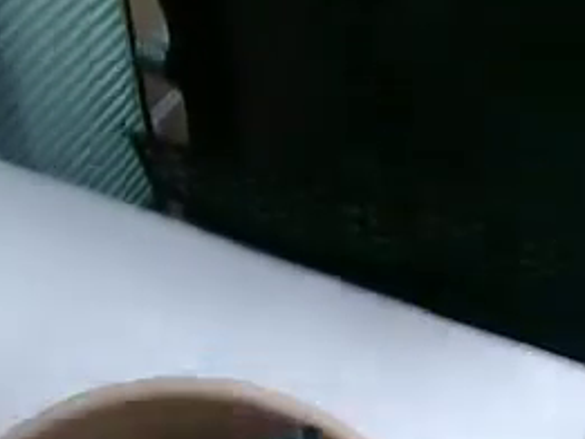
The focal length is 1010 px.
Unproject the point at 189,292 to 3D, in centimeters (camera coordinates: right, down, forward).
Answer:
(-4.6, 3.3, 45.7)

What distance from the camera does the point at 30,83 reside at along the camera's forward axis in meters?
1.050

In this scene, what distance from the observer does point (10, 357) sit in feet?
1.435

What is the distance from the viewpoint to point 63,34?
3.546 feet

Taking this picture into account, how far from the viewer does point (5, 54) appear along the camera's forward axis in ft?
3.345

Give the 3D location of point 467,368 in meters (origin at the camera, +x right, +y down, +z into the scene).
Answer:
(0.074, 0.063, 0.421)

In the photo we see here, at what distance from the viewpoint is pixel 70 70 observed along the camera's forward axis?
109.4cm

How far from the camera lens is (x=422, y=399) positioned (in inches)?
16.21

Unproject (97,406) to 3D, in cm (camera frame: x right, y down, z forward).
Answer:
(-3.4, 3.3, 17.9)

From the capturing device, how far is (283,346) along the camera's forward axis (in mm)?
435

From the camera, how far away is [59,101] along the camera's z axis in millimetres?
1087

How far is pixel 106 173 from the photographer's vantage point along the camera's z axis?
45.84 inches
